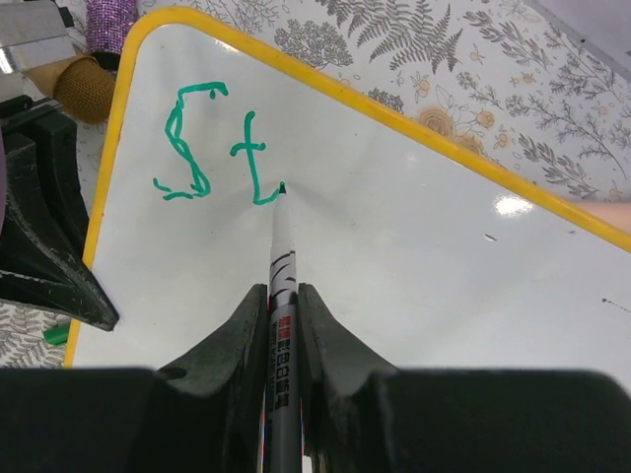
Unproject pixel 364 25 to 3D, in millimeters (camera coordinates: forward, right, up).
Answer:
(414, 46, 203)

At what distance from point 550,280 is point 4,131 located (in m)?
0.263

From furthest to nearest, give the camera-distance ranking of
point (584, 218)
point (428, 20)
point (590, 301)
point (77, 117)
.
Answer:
point (428, 20) → point (77, 117) → point (590, 301) → point (584, 218)

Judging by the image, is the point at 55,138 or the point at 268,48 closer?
the point at 268,48

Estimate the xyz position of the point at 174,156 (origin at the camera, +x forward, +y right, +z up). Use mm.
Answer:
(192, -65, 37)

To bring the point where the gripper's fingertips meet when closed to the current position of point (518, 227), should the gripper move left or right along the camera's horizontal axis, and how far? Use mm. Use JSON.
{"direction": "right", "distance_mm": 100}

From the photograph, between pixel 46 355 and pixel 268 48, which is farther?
pixel 46 355

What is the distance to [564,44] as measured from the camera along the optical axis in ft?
1.558

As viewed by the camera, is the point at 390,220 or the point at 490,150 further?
the point at 490,150

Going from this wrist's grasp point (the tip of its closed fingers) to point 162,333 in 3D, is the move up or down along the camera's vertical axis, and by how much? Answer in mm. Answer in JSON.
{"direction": "down", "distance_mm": 40}

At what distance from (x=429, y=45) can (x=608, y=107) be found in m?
0.217

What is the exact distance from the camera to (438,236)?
7.86 inches

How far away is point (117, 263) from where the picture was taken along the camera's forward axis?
0.231m

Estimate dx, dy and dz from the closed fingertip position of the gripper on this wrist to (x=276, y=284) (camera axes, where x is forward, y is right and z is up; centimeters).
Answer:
(-1.7, -0.1, 0.5)

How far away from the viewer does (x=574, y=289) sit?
0.672ft

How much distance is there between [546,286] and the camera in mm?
206

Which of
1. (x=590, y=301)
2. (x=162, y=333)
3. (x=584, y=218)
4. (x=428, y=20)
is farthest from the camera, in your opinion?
(x=428, y=20)

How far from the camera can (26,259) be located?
0.219 metres

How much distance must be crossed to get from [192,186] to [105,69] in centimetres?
19.5

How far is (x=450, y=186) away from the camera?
0.186 meters

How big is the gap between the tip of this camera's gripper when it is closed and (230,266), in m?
0.082

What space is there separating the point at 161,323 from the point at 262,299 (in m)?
0.152

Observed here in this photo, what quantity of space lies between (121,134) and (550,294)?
0.700ft

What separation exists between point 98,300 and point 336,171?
160 millimetres

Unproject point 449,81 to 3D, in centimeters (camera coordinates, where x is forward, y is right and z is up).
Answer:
(43.3, 13.1, 15.4)

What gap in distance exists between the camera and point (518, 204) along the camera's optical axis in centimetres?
18.6

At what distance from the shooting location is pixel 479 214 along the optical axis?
19.1 centimetres
